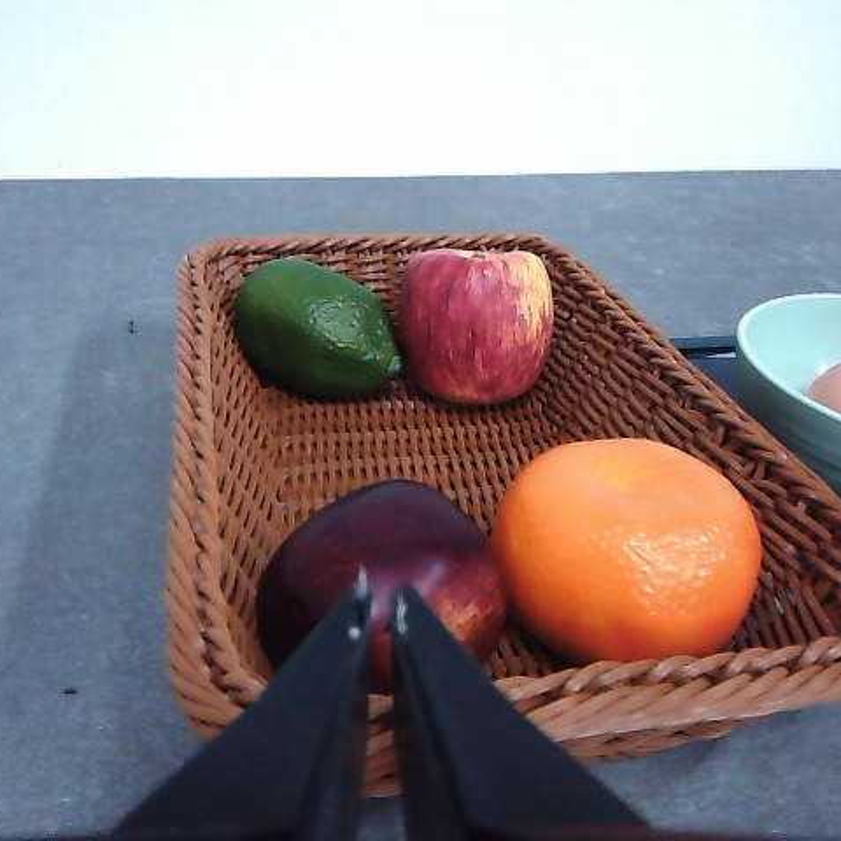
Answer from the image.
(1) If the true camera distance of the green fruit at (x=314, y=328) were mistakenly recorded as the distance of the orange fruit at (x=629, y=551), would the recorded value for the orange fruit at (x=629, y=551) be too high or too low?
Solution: too high
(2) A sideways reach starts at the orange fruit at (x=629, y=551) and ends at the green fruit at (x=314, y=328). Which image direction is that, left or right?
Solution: left
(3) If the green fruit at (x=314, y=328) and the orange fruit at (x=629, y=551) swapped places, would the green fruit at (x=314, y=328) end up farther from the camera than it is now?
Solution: no
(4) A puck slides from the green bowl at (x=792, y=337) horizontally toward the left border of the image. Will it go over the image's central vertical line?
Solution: yes
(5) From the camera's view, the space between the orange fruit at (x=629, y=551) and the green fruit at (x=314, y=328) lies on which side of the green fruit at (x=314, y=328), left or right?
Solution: right
